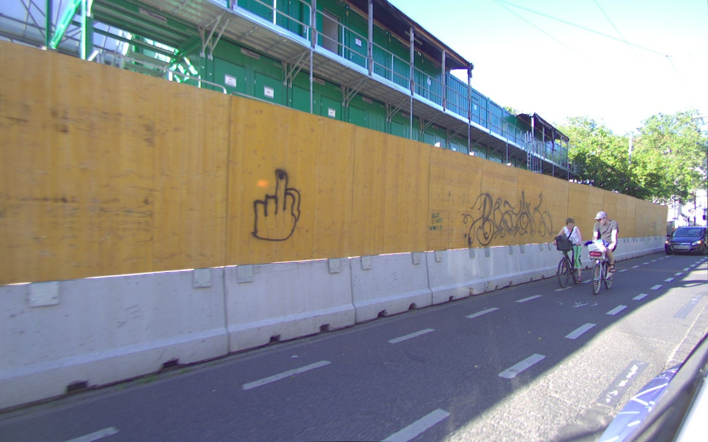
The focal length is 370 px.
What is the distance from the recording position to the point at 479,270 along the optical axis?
27.1 ft

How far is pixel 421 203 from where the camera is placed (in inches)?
273

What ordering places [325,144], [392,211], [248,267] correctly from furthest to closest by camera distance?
[392,211] > [325,144] > [248,267]

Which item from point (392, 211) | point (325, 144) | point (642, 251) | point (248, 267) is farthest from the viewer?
point (642, 251)

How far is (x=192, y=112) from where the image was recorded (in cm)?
414

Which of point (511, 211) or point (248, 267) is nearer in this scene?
point (248, 267)

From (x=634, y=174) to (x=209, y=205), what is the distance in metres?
41.5

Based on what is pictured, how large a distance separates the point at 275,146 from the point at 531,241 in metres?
8.47

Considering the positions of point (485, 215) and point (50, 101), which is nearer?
point (50, 101)

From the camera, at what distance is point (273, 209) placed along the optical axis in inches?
192

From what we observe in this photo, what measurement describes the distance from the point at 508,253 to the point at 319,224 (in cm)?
606

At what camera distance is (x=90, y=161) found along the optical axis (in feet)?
11.6

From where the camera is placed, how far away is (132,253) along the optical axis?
3.83 meters

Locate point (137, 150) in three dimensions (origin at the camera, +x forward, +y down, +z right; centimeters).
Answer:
(382, -67, -221)

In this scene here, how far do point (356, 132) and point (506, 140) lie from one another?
17979 mm

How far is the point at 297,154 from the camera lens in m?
5.04

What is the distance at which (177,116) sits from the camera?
405 centimetres

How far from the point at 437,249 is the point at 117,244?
5450mm

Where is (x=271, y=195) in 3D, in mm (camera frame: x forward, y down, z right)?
(4772, -263, -1018)

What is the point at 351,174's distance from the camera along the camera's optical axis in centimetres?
572

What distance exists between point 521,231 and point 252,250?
314 inches

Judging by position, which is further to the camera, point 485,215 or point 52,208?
point 485,215

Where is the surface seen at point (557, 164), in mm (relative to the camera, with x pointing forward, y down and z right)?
(29238, -4050, 16630)
